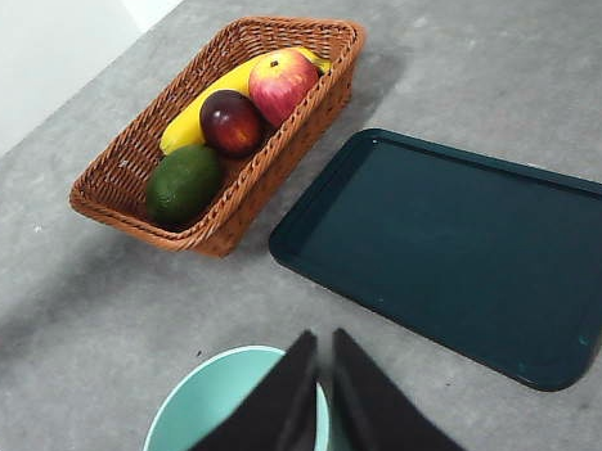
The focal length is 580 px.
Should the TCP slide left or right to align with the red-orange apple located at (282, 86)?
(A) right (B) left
B
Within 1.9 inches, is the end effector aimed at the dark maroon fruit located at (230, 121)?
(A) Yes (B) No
B
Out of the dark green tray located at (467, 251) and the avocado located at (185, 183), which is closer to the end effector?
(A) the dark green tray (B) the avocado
A
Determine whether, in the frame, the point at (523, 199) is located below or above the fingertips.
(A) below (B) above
B
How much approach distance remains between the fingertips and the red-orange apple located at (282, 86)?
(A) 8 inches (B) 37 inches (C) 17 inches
C
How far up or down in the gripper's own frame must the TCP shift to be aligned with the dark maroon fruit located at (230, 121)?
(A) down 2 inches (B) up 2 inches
A
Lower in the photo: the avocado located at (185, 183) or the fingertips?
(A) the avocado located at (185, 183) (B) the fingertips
B
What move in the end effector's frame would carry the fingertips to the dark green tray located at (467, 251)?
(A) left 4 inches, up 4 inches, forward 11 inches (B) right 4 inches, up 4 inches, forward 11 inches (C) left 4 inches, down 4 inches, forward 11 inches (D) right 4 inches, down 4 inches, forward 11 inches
D
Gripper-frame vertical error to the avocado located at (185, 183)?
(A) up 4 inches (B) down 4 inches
B
